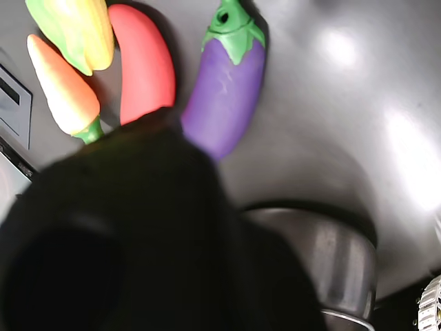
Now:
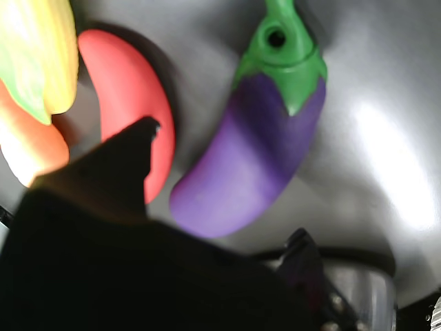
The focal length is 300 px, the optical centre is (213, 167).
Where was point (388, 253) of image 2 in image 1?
[368, 218]
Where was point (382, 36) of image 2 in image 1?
[308, 10]
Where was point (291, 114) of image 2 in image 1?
[235, 63]
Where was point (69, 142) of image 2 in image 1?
[102, 102]
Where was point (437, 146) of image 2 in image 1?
[381, 100]
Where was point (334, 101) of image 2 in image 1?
[281, 61]
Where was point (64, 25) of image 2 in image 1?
[99, 12]
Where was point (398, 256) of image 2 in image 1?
[377, 221]
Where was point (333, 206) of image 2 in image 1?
[301, 156]
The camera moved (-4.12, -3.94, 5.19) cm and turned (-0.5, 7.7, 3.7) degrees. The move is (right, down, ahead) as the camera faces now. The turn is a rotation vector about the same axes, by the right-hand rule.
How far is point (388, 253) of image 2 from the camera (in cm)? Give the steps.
Same point in image 1: (368, 218)
Lens distortion: too large to triangulate
Depth by eye: about 21.1 cm
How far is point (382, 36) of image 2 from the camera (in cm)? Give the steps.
Same point in image 1: (308, 10)
Lens distortion: too large to triangulate
Depth by eye: about 9.6 cm
